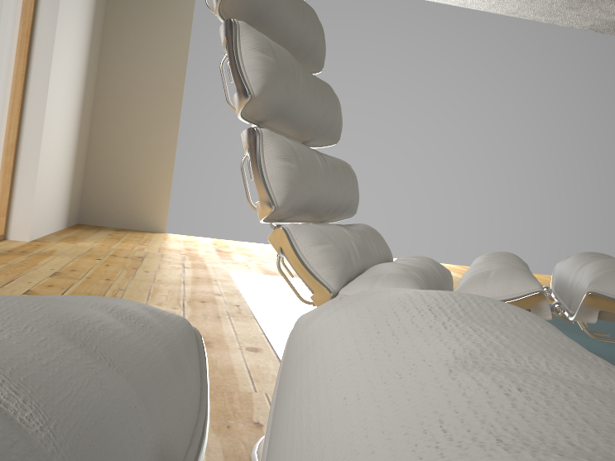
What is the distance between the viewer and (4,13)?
367cm

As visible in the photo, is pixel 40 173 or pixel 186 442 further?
pixel 40 173

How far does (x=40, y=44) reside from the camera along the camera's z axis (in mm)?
4237

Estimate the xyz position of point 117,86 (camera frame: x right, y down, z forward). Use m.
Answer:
(-1.64, -1.25, 6.35)

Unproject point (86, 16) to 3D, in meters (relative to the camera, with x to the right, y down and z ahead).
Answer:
(-1.60, -1.55, 5.31)

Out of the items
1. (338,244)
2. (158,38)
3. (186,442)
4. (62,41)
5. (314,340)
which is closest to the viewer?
(314,340)

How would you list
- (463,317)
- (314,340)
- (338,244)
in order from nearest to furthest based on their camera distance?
(463,317) < (314,340) < (338,244)

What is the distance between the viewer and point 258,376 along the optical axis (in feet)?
5.76

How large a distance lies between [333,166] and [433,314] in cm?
107

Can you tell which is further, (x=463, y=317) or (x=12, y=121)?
(x=12, y=121)

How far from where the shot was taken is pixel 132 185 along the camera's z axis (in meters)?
6.43

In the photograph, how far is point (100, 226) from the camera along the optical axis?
20.9 ft

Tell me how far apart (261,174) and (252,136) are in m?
0.06

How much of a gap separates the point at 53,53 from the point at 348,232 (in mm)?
3591

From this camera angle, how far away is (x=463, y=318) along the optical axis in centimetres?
23

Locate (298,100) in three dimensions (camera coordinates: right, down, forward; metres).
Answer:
(-0.01, -0.21, 1.17)

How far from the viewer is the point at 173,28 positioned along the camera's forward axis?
640cm

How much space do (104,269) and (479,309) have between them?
3356mm

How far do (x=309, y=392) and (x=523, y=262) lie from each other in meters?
1.12

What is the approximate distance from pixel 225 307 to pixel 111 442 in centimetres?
254

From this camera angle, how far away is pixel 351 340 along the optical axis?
23cm

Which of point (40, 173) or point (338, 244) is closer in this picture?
point (338, 244)

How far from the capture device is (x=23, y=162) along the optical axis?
4.26m
